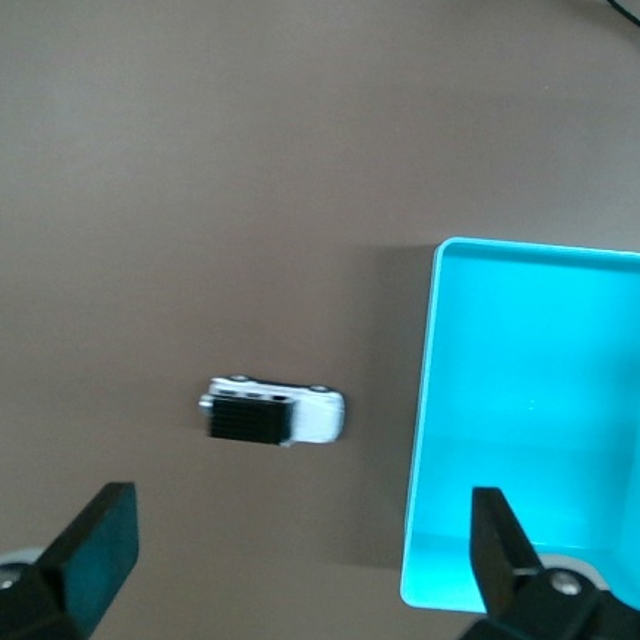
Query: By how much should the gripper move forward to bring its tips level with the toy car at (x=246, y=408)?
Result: That'd be 14.8in.
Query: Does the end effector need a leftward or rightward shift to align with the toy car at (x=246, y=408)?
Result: From what I can see, left.
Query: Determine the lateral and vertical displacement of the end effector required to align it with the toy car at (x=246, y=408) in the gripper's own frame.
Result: The gripper should go 3.2in to the left and 3.9in down.
